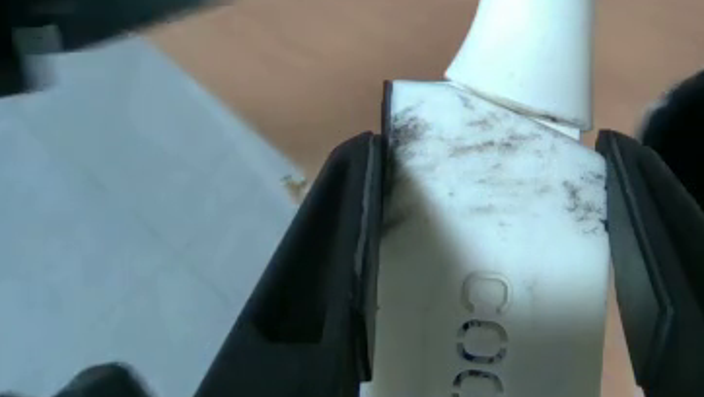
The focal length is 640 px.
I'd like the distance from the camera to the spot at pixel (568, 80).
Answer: 142 millimetres
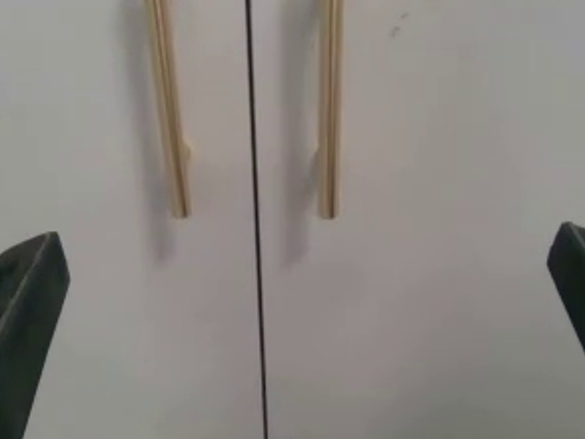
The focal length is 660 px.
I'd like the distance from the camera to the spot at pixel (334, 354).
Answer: 413 millimetres
